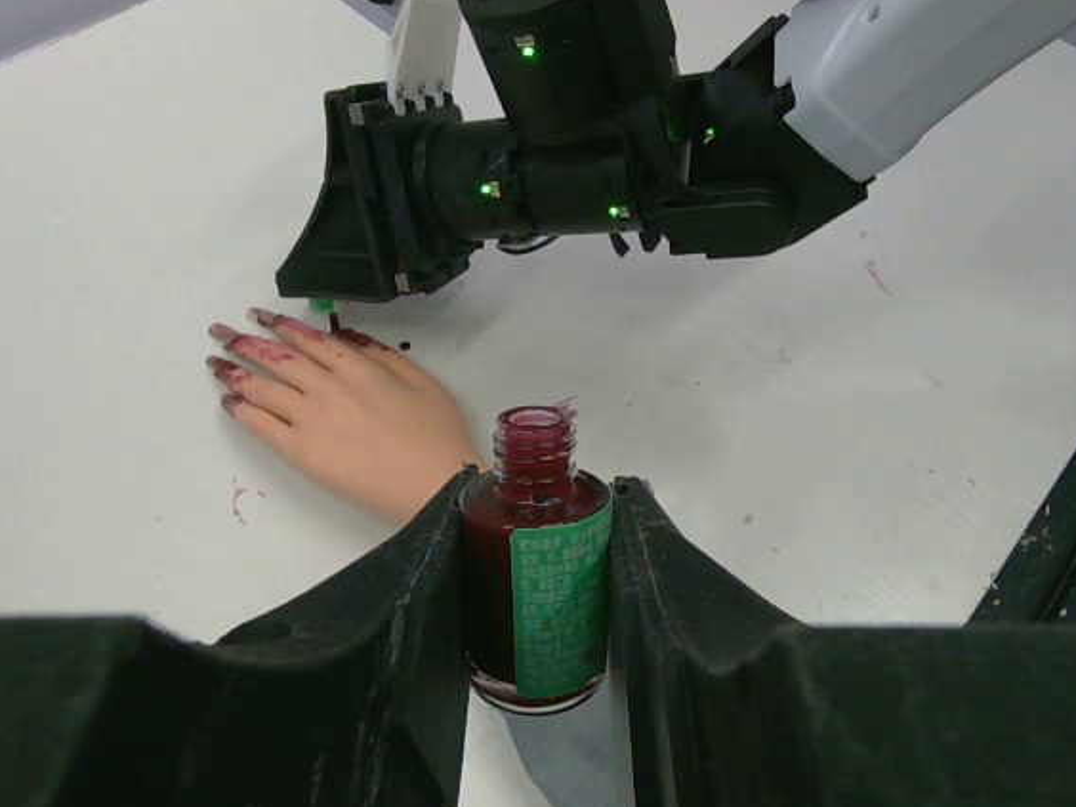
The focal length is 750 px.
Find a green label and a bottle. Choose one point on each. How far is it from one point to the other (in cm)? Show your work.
Green label: pixel (559, 563), depth: about 11.2 cm
Bottle: pixel (537, 516), depth: about 11.4 cm
Gap in the image plane: about 0.8 cm
Depth gap = 11.4 - 11.2 = 0.2 cm
Straight-line distance = sqrt(gap in the image plane^2 + depth gap^2) = sqrt(0.8^2 + 0.2^2) = 0.8 cm
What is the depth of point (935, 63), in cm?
25.3
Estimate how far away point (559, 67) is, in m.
0.276
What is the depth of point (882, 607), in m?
0.385
